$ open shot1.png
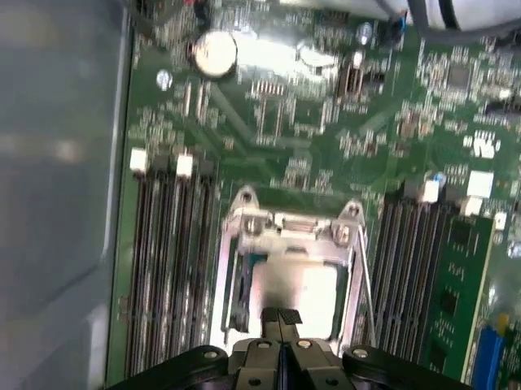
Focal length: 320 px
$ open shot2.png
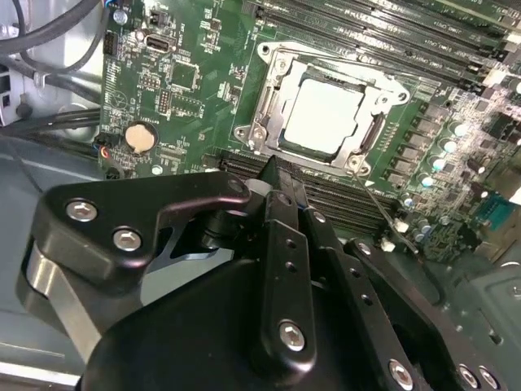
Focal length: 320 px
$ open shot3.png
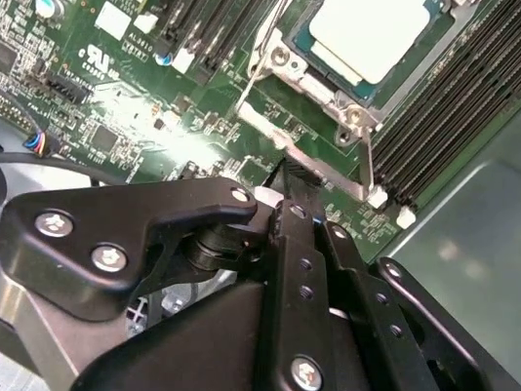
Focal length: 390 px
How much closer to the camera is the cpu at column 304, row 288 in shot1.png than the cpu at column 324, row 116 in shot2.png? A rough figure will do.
0.05m.
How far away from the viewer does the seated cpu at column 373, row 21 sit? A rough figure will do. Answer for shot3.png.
0.17m.
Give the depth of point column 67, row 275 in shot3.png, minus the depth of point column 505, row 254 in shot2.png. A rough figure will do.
-0.17m.
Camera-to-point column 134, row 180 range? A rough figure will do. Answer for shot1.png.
0.16m.
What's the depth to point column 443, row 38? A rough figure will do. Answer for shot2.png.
0.19m.
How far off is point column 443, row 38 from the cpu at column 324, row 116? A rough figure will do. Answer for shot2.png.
0.08m.
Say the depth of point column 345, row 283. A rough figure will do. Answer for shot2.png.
0.09m.
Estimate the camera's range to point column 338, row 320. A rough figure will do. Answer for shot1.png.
0.17m.
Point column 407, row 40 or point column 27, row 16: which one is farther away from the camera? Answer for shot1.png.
Point column 407, row 40.
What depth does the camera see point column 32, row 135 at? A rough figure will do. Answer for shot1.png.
0.10m.
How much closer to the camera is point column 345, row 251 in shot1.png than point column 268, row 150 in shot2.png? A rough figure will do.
0.07m.
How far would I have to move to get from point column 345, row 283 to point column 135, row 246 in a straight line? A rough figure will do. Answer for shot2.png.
0.06m.
